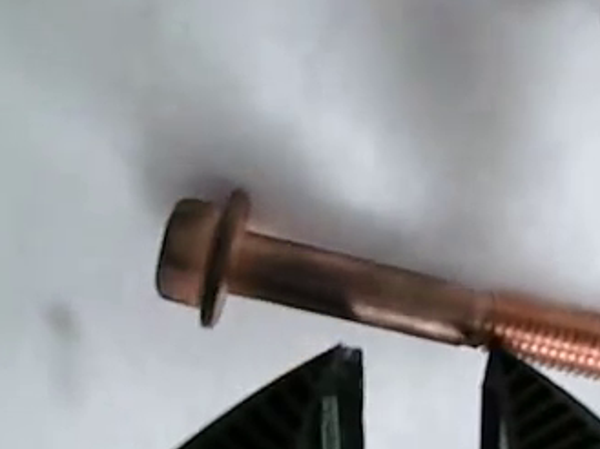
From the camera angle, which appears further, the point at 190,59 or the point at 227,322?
the point at 227,322

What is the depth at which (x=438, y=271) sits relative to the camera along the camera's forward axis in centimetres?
12.7

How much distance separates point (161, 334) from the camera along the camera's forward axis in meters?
0.149

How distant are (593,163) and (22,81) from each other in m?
0.083

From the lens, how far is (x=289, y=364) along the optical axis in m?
0.146

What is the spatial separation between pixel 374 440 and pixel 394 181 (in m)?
0.056

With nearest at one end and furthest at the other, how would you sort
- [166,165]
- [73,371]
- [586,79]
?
[586,79], [166,165], [73,371]

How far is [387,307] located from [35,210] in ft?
0.195

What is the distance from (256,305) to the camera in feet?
0.460

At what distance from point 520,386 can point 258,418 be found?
3.9cm

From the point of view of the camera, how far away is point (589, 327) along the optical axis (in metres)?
0.121

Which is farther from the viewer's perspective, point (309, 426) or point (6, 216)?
point (6, 216)

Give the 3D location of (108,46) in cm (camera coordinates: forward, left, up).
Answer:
(12.0, 2.6, 2.5)

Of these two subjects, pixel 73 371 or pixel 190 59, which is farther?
pixel 73 371

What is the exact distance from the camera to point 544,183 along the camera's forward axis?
114mm

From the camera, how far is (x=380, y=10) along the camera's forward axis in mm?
107

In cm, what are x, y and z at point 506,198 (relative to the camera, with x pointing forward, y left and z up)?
(11.7, -3.0, 0.4)

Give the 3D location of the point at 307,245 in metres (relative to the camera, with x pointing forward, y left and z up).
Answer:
(0.129, -0.001, -0.003)

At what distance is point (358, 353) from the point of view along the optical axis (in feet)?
0.432

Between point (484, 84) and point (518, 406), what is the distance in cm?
4.5

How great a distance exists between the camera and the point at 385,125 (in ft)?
0.380

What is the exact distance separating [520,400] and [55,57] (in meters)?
0.082

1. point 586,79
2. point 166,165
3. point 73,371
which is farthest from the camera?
point 73,371
